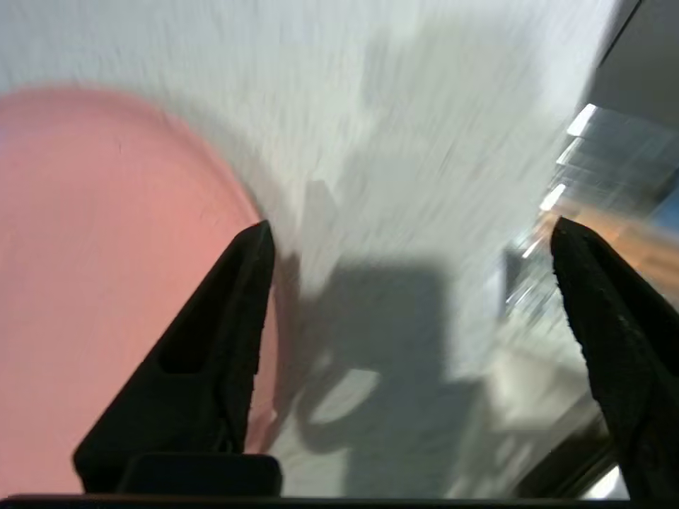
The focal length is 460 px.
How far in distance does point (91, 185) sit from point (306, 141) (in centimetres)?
10.3

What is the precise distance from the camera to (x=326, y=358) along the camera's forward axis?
18.1 centimetres

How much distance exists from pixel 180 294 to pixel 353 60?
0.121 m

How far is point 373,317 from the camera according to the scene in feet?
0.579

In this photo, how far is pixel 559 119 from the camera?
165 mm

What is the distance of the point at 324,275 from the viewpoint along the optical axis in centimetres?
18.4

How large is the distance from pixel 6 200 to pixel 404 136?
188mm

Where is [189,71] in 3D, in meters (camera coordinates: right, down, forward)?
(-0.068, -0.083, 0.214)

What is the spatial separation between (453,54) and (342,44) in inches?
1.83

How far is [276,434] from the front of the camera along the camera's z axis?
185 mm

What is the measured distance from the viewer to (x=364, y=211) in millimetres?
182

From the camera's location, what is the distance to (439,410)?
16.6 centimetres

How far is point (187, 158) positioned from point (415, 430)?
0.145 meters

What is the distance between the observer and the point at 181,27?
0.218 meters

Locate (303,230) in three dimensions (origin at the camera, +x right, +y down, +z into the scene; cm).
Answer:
(-1.4, -1.0, 18.8)

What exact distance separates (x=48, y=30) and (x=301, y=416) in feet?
0.757

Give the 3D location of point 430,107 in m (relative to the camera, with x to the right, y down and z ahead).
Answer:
(0.036, -0.058, 0.179)

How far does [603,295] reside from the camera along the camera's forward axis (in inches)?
3.71
